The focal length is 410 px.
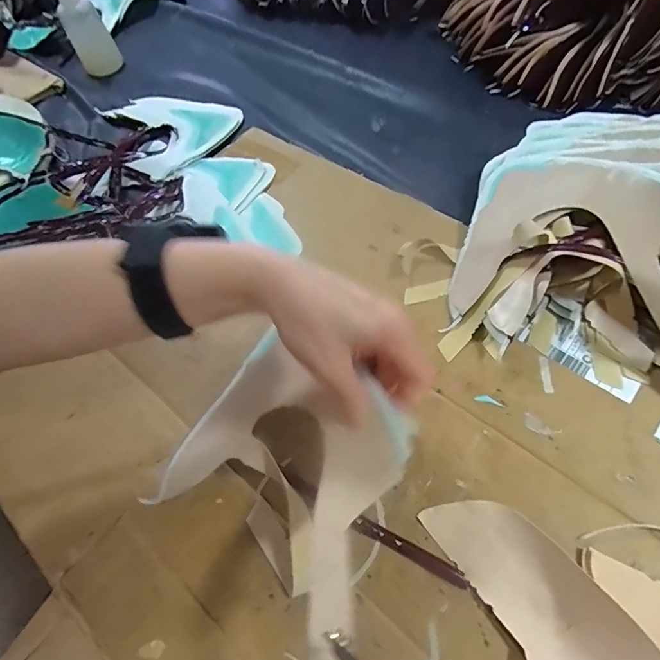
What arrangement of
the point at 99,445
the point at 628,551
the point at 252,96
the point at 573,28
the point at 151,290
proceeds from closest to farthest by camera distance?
the point at 151,290 < the point at 628,551 < the point at 99,445 < the point at 573,28 < the point at 252,96

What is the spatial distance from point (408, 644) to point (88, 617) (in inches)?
8.57

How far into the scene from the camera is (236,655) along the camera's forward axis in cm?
26.6

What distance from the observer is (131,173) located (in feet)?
1.78

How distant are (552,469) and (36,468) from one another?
42.0 centimetres

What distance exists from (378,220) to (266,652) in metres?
0.40

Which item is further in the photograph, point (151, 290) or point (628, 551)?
point (628, 551)

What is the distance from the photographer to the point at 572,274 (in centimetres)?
37.1

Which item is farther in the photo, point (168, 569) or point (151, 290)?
point (168, 569)

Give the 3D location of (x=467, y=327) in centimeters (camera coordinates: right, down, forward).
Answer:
(12.7, -0.2, 37.9)

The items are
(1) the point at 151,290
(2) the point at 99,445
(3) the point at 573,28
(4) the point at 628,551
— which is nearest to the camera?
(1) the point at 151,290

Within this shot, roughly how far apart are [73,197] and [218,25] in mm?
469

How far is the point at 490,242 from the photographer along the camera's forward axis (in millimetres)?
402

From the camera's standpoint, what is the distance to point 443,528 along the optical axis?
0.992 ft

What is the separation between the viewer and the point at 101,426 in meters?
0.36

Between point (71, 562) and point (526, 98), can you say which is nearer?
point (71, 562)

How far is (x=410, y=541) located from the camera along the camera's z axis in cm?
30.0

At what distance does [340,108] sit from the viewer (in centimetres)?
57.2

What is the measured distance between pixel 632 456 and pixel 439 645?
20.0 centimetres

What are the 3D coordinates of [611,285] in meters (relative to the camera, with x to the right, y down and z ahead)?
(0.244, -0.039, 0.357)

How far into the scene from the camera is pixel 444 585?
0.933 feet

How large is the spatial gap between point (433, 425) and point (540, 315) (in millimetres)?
150

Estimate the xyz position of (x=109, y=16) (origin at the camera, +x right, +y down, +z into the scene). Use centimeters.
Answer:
(-41.6, -59.2, 77.3)
